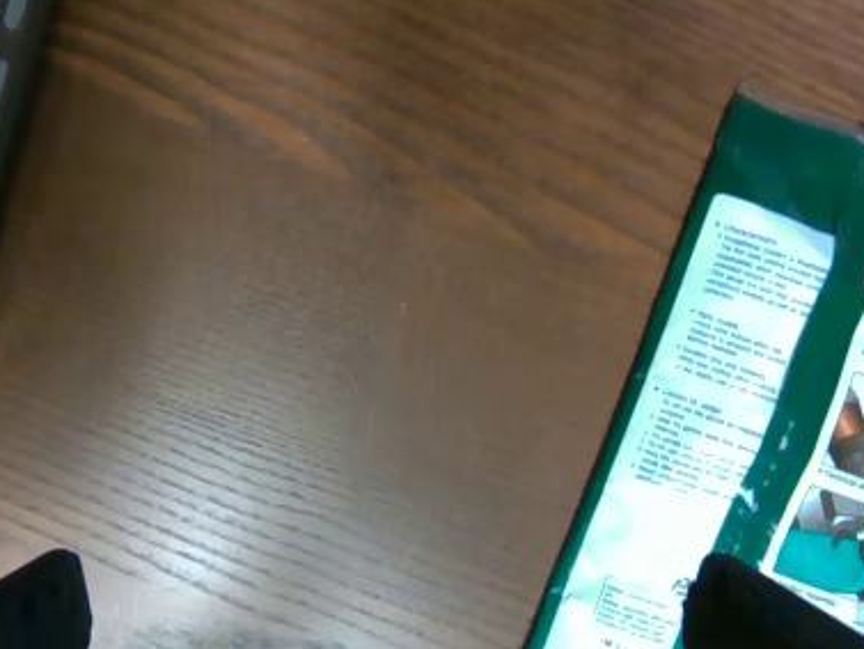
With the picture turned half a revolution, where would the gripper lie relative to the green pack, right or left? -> right
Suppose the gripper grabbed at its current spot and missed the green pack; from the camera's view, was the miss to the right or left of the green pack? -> left
